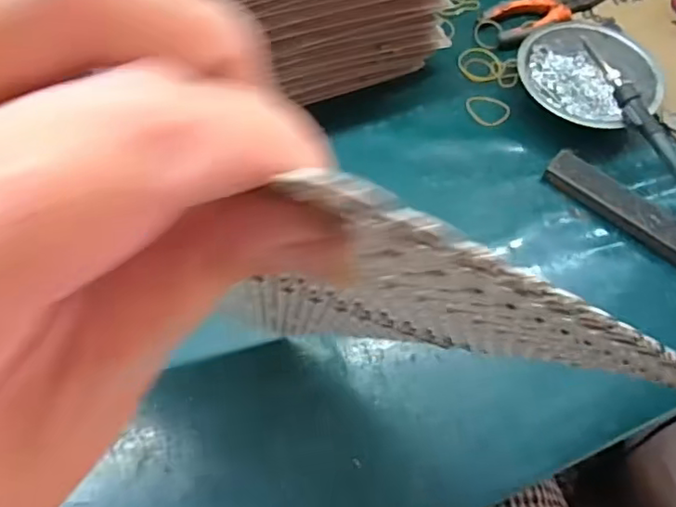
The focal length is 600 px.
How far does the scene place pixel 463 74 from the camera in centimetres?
56.3

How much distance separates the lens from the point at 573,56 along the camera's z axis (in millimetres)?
561

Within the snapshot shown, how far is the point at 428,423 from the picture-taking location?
16.66 inches

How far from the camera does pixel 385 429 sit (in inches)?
16.67

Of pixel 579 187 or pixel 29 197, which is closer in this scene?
pixel 29 197

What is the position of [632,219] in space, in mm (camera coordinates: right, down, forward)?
(243, -30, 488)

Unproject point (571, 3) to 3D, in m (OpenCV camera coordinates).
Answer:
(0.244, -0.261, 0.587)

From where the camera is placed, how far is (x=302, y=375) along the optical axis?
438 mm

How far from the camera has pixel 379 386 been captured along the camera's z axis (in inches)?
17.14

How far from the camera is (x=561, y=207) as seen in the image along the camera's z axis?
0.509 metres

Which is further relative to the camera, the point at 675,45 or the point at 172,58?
the point at 675,45

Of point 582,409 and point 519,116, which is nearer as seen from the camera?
point 582,409

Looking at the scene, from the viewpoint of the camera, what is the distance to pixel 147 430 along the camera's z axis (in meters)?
0.419

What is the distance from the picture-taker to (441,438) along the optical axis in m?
0.419

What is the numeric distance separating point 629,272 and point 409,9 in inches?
11.07

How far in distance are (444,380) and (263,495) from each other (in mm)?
140

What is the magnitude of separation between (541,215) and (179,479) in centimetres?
33.7

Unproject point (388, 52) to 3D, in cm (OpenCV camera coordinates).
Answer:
(4.6, -18.1, 51.4)

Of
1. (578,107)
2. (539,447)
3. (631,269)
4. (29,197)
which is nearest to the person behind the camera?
(29,197)

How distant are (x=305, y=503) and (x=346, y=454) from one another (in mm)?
39

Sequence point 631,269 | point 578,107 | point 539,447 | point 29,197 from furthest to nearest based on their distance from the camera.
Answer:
point 578,107 > point 631,269 > point 539,447 > point 29,197

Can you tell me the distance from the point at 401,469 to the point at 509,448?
0.236 feet

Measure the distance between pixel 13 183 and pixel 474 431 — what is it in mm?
396
